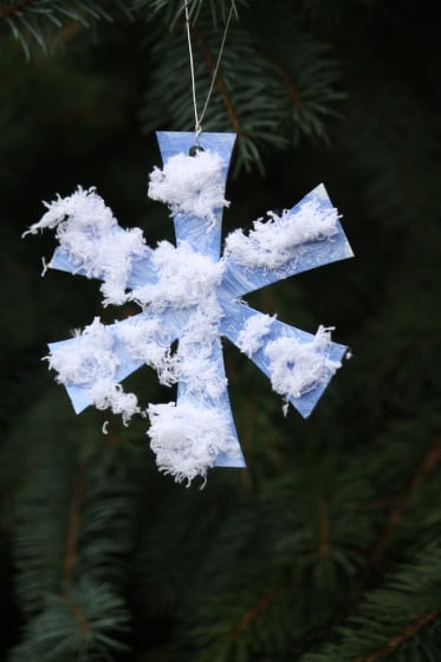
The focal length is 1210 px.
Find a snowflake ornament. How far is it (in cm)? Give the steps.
Position in the image: (192, 305)
Edges: (182, 480), (201, 135)
Apparent size = sqrt((201 - 182)^2 + (480 - 135)^2) = 346 px
Physical size ≈ 11.0 cm
Distance from the camera = focal length * physical size / apparent size = 1210 * 11.0 / 346 = 38.5 cm
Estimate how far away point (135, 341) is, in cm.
38.7
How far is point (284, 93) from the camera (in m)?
0.414
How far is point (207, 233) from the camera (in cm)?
39.1
